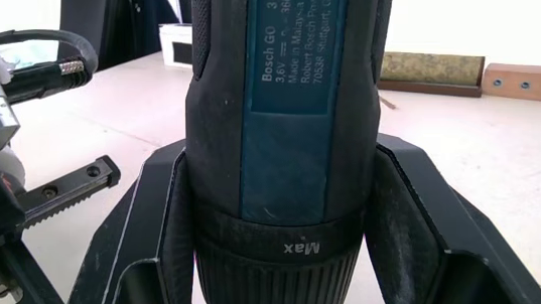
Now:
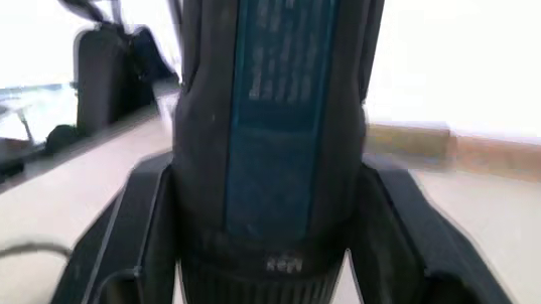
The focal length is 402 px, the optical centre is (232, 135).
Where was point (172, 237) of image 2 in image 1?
on the gripper
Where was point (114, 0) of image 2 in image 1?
out of view
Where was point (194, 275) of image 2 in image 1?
on the gripper
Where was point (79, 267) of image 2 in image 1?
on the gripper
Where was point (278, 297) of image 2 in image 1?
on the gripper
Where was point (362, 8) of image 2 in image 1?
on the gripper
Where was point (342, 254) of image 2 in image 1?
on the gripper
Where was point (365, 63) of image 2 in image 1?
on the gripper
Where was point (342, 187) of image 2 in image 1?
on the gripper
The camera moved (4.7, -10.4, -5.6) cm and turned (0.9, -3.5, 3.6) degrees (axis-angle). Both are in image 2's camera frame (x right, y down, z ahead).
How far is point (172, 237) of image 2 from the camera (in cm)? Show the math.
Match in image 1: it moves with the camera, so can't triangulate
Estimated depth ≈ 7.8 cm
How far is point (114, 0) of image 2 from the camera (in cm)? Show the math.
Match in image 1: out of view, so can't triangulate
Estimated depth ≈ 97.9 cm
